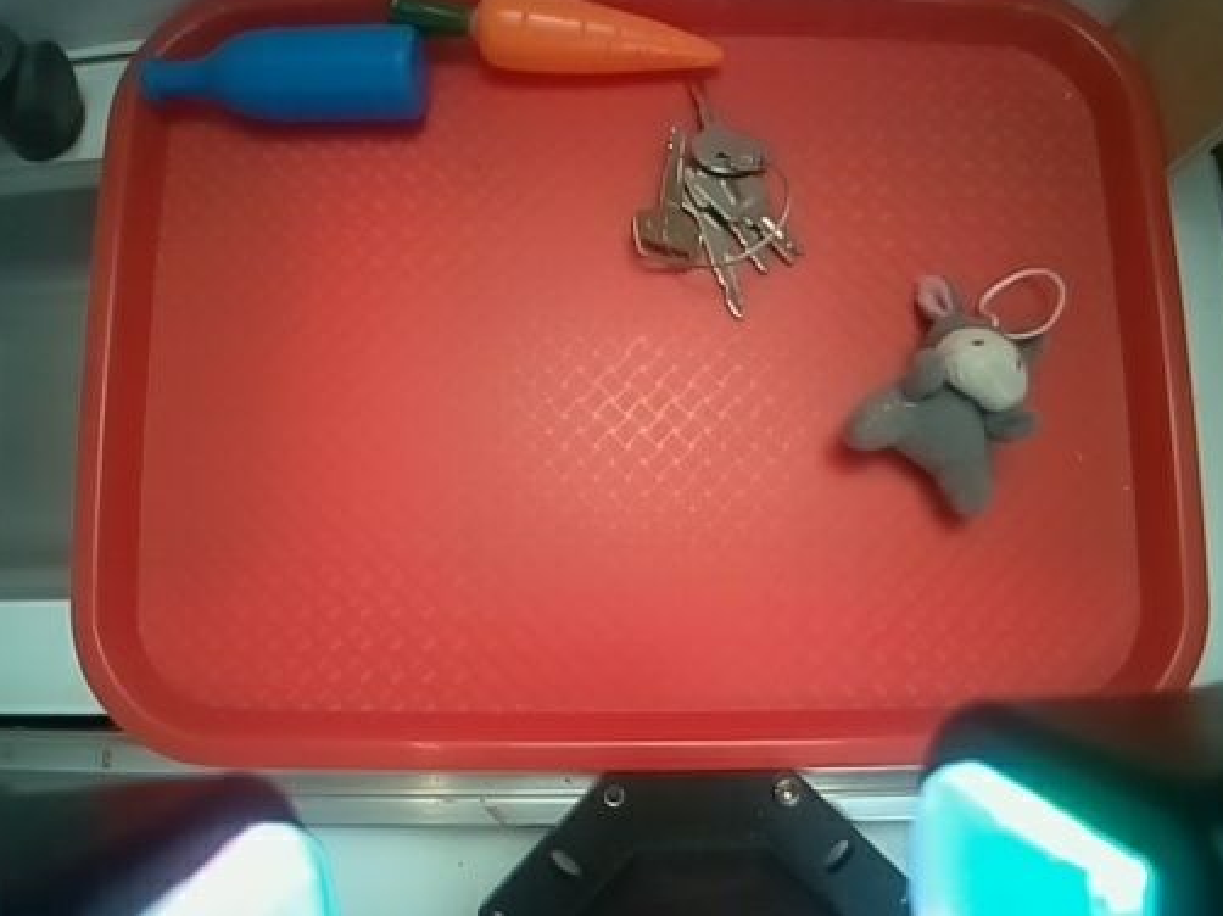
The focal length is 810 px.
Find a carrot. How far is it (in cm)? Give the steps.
Position in the image: (534, 30)
Edge pixels: (390, 9), (720, 60)
Size in the image = sqrt((720 - 390)^2 + (60 - 9)^2) = 334 px
Actual size: about 12.5 cm
Depth = focal length * actual size / size in the image = 810 * 12.5 / 334 = 30.3 cm
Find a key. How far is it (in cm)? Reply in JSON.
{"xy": [729, 152], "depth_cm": 30.0}
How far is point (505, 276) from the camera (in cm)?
30.0
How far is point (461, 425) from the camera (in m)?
0.29
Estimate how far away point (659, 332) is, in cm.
29.8
